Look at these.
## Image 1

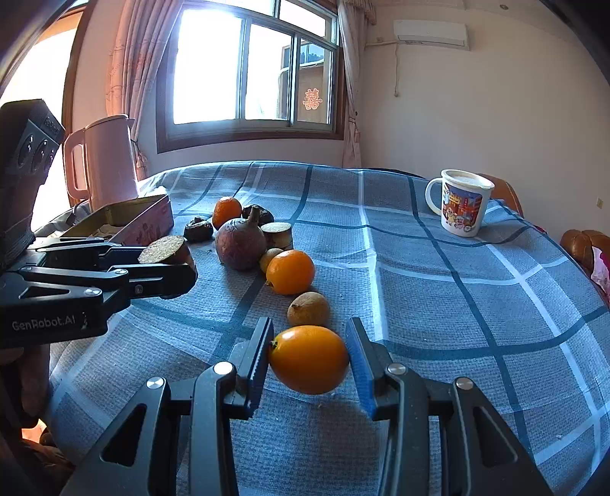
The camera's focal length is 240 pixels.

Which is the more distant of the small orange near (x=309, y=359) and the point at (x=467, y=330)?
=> the point at (x=467, y=330)
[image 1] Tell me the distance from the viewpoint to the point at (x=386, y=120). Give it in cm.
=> 206.4 cm
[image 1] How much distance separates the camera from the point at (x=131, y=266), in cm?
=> 9.8 cm
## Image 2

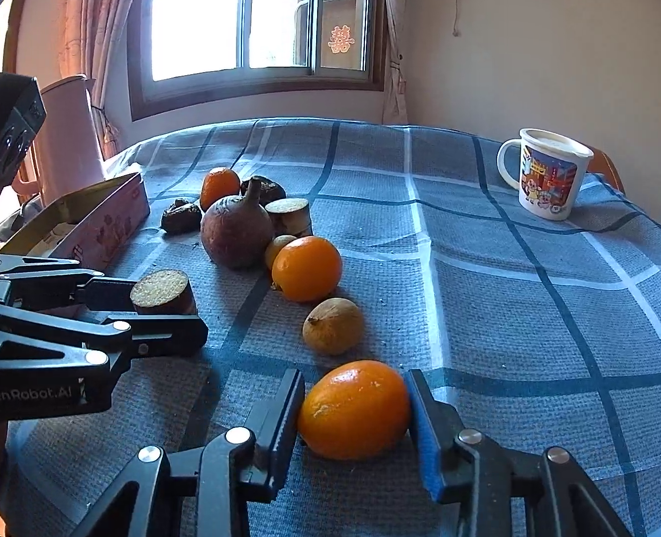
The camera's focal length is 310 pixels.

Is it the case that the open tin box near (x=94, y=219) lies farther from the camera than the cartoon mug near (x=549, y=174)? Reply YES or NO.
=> NO
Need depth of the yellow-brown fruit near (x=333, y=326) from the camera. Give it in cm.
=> 13.2 cm
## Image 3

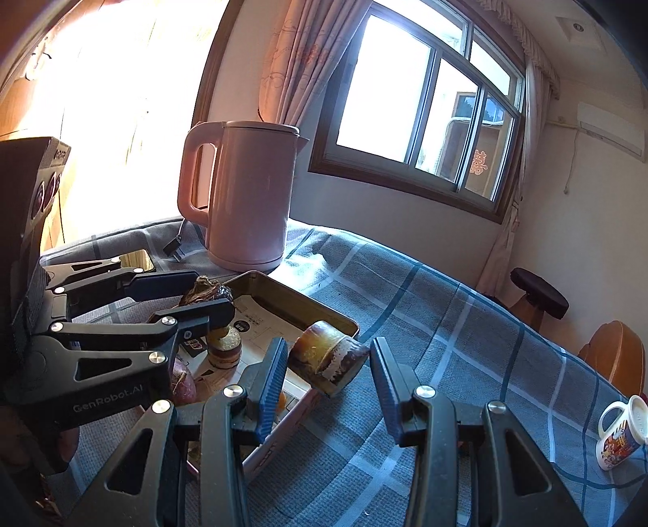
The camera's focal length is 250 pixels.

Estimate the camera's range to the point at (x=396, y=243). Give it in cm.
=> 147.9 cm
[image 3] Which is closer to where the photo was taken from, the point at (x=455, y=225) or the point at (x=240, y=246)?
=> the point at (x=240, y=246)
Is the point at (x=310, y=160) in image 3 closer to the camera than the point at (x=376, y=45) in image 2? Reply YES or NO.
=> YES
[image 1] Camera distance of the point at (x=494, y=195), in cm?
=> 92.0 cm
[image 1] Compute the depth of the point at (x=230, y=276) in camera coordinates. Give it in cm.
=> 21.3 cm
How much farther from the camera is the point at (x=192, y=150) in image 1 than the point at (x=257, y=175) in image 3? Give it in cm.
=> 80.2 cm
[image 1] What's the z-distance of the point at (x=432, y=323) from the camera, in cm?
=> 16.5 cm
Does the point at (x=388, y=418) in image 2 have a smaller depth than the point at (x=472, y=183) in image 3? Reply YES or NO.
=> YES
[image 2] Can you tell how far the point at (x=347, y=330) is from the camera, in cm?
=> 13.3 cm
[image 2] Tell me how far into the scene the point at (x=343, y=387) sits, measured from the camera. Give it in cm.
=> 9.4 cm
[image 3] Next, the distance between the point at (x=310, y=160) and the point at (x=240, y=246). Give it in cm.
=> 82.8 cm
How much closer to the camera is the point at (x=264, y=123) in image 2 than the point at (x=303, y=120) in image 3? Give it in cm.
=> 38.9 cm
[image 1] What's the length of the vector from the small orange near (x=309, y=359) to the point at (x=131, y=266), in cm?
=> 10.2 cm
